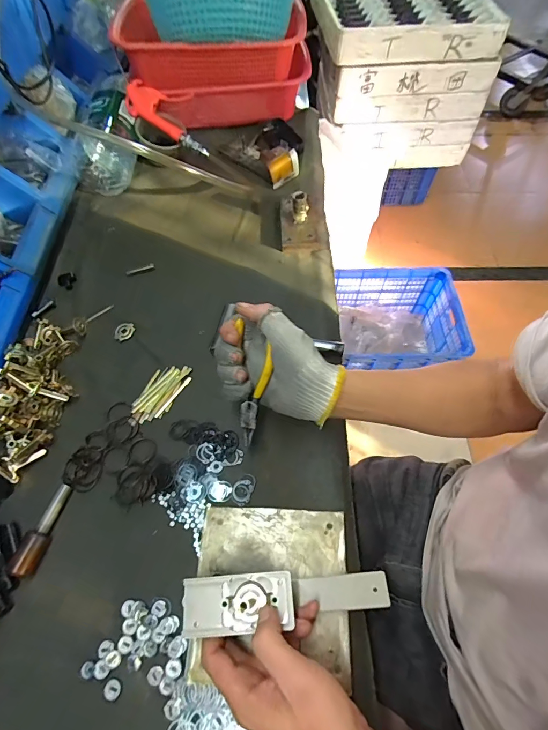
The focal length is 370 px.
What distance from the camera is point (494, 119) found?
2.142 meters

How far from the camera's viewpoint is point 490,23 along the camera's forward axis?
1.138 m

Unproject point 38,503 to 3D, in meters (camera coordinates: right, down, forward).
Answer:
(-0.282, 0.166, 0.444)

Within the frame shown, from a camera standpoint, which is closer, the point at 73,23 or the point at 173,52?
the point at 173,52

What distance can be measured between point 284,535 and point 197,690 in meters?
0.155

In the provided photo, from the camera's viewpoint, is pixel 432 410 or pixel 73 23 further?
pixel 73 23

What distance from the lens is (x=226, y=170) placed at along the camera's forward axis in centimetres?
68.3

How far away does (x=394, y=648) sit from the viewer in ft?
1.460

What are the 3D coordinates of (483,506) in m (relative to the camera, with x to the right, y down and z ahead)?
(0.246, 0.165, 0.434)

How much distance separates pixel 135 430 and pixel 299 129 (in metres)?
0.679

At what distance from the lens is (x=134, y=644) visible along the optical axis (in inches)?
14.27

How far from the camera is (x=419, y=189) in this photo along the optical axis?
1.763 metres

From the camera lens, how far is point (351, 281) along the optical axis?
50.55 inches

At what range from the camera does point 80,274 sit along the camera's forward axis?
1.989 ft

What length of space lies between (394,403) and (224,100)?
2.309 ft

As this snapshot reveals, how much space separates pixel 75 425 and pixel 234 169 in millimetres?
524

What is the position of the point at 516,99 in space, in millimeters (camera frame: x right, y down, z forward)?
(1388, -1520, 2122)

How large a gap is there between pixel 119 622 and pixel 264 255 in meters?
0.522

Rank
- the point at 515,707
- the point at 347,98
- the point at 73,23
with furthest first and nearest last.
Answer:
the point at 347,98 > the point at 73,23 > the point at 515,707

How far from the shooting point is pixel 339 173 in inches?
57.84

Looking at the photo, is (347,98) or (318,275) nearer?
(318,275)

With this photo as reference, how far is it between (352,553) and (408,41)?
142.7 cm

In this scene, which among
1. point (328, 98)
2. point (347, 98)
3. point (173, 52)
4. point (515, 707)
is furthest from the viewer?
point (328, 98)
